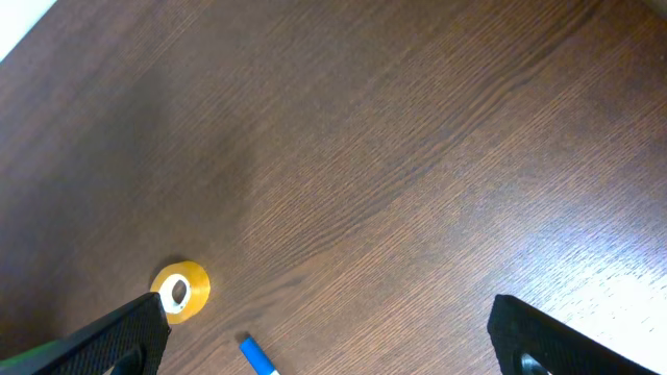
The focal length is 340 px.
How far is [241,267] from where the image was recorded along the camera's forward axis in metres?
0.328

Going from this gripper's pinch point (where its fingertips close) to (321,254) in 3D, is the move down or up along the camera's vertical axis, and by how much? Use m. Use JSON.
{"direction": "down", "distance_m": 0.029}

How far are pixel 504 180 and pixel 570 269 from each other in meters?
0.088

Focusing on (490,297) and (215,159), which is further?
(215,159)

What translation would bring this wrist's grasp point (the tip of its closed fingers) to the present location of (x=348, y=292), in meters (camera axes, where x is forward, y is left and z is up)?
(0.213, -0.017, -0.062)

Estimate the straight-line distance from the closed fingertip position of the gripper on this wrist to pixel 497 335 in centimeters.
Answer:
4.6

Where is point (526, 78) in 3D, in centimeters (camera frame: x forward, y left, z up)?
(29.0, -17.0, 9.3)

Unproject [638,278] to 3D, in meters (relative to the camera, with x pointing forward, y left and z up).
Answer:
(0.267, -0.245, -0.074)

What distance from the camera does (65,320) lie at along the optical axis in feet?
1.183

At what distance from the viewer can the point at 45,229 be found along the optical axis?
0.373m

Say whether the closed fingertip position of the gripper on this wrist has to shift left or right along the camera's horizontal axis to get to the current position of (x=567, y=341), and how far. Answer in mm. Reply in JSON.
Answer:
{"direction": "right", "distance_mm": 48}

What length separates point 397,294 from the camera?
0.984ft

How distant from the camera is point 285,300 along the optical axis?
0.318 m

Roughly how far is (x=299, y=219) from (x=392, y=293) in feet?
0.353

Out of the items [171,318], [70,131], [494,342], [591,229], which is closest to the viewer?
[494,342]

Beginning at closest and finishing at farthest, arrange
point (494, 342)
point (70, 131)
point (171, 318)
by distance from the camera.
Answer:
point (494, 342)
point (171, 318)
point (70, 131)

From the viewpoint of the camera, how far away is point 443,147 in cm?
30.0

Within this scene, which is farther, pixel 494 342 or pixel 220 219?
pixel 220 219

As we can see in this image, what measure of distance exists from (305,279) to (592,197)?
0.834ft

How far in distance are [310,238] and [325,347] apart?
0.330 ft

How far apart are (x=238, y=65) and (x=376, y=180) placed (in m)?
0.182

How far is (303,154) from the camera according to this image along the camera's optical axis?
0.323 metres

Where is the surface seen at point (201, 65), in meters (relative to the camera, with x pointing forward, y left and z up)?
(0.349, 0.133, 0.126)

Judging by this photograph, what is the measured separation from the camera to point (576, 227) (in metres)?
0.277

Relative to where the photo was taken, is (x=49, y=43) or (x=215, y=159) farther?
(x=49, y=43)

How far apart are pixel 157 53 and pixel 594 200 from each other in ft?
1.439

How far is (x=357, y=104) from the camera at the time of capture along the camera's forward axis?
0.316 m
